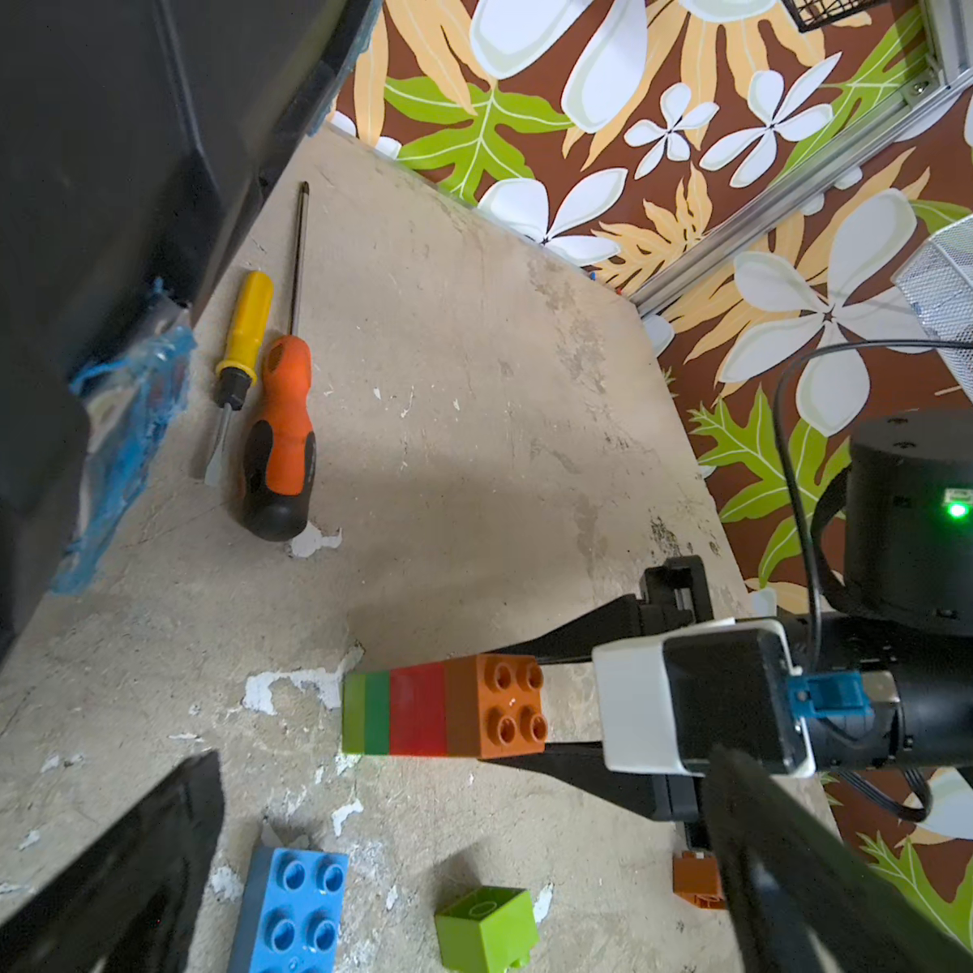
Would the blue brick at 295,886 have to move leftward in the picture to reach its centre? -> no
If the camera pans right, will the blue brick at 295,886 drift toward the middle of the frame? -> no
